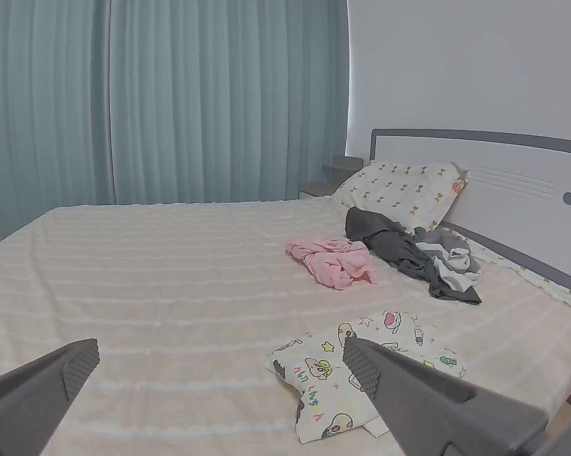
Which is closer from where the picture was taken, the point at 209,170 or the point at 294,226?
the point at 294,226

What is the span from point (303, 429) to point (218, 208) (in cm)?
115.6

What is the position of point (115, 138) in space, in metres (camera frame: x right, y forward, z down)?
(-1.005, 1.301, -0.545)

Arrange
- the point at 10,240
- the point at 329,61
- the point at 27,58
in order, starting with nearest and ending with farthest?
the point at 10,240, the point at 27,58, the point at 329,61

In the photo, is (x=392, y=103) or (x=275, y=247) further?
(x=392, y=103)

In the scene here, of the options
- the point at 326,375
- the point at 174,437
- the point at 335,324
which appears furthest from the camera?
the point at 335,324

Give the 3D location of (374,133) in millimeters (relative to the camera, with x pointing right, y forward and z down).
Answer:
(609, 1698, -613)

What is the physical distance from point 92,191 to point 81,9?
1181 mm

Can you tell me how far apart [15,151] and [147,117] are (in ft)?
3.002

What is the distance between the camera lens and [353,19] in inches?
65.27

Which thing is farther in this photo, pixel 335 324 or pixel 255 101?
pixel 255 101

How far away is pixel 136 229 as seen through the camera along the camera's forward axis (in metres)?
0.936

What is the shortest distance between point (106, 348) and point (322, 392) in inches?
14.04

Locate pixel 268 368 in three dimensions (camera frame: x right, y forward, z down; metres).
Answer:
(-0.020, 0.398, 0.228)

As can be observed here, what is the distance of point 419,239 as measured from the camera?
2.932ft

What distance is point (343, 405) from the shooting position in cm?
32.3

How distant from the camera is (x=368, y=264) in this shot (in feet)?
2.334

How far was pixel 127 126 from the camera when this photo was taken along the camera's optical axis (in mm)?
1313

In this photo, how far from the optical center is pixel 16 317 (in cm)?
34.9

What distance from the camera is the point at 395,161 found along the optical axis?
154.2 centimetres

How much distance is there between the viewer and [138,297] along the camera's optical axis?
1.707ft

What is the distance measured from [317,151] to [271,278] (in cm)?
151.9

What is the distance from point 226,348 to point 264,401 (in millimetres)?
123
